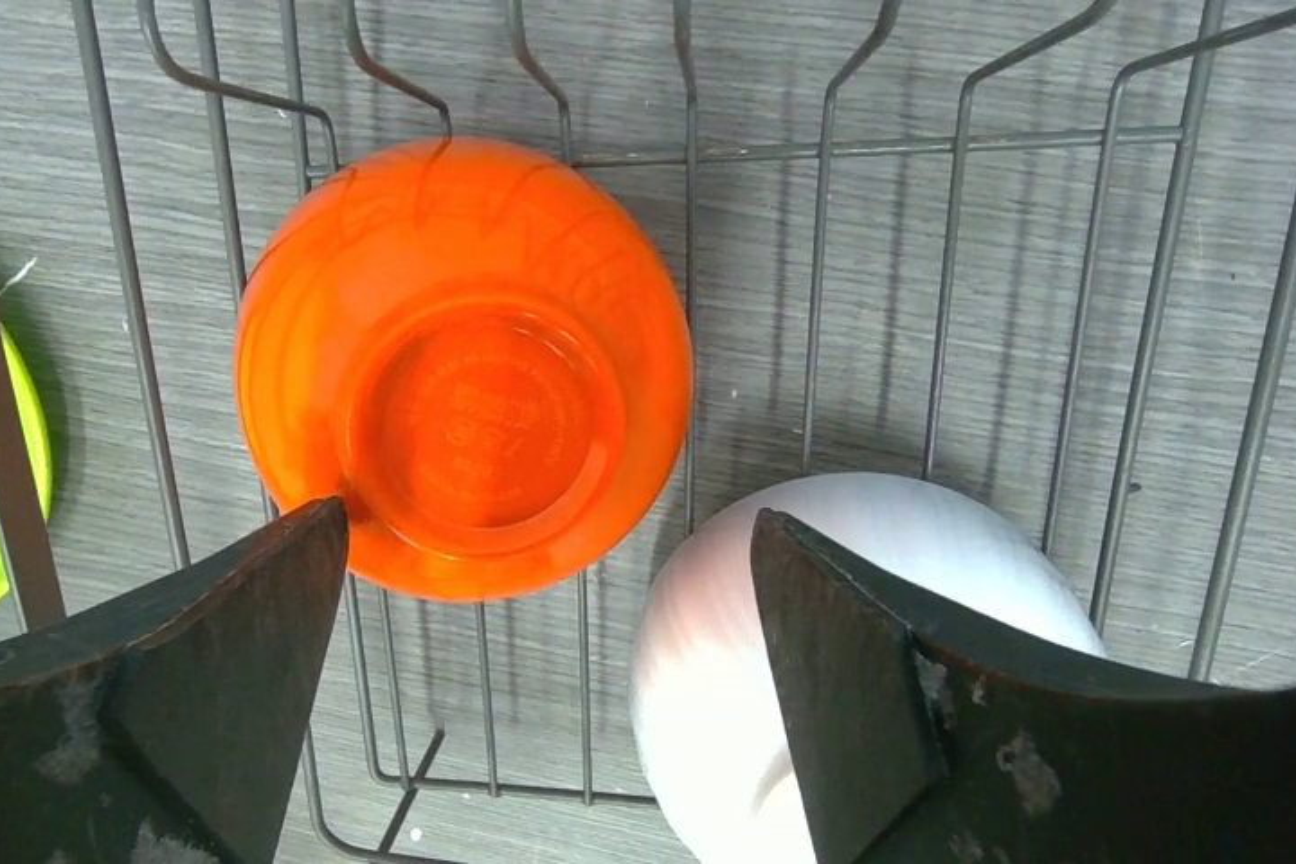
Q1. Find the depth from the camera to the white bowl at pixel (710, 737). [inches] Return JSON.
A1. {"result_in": 6.8}

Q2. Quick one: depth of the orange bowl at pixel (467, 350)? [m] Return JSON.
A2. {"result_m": 0.143}

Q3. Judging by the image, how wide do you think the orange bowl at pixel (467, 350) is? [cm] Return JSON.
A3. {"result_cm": 9.3}

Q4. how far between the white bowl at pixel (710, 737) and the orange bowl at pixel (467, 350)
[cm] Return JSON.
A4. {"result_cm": 10.2}

